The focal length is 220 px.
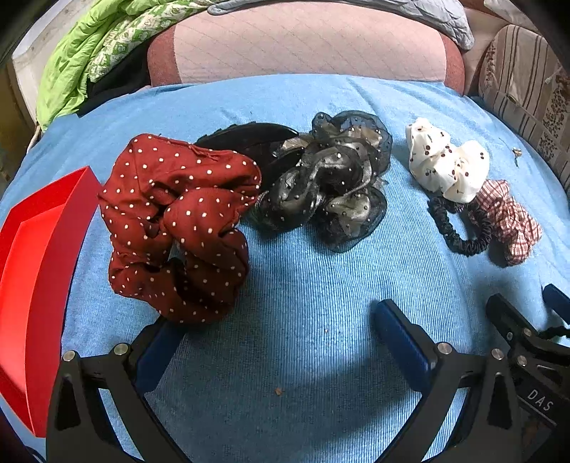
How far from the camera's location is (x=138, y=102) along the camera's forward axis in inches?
12.27

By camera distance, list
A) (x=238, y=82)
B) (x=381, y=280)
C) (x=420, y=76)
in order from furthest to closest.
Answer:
(x=420, y=76) → (x=238, y=82) → (x=381, y=280)

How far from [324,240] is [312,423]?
0.10 metres

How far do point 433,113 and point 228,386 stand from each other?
15.28 inches

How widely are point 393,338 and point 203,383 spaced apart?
9.2 cm

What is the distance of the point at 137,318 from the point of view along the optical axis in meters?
0.10

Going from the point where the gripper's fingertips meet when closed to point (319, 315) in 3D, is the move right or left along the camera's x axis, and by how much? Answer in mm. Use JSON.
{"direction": "right", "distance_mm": 18}

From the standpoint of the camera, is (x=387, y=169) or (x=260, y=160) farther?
(x=387, y=169)

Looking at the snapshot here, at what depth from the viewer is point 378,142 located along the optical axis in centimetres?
11.1

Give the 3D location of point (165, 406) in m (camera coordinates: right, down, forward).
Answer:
(-0.061, 0.087, 0.075)

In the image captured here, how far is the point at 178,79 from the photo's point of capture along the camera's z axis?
13.47 inches

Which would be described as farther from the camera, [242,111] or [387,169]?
[242,111]

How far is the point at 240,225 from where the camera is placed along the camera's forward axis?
137mm

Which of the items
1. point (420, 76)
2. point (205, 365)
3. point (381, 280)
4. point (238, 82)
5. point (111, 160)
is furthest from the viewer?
point (420, 76)

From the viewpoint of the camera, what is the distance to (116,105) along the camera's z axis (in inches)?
12.27

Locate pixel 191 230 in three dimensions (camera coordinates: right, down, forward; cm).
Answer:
(-3.6, -0.3, 8.0)

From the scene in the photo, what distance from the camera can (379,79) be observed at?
12.37 inches

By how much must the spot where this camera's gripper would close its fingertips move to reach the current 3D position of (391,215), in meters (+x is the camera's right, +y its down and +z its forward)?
(0.074, -0.050, 0.006)

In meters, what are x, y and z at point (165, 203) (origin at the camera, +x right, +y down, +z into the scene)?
(-0.050, -0.015, 0.083)

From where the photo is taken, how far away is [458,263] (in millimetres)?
113

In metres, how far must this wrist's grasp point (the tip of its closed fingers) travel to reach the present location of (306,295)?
0.02

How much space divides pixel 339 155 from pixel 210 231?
6.3 centimetres

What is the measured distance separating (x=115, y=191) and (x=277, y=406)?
0.12 meters

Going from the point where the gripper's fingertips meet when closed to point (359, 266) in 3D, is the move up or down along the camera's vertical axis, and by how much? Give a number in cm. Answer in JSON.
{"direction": "up", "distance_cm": 1.9}

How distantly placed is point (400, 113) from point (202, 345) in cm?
31.5

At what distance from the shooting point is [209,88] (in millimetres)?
301

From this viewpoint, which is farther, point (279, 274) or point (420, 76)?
point (420, 76)
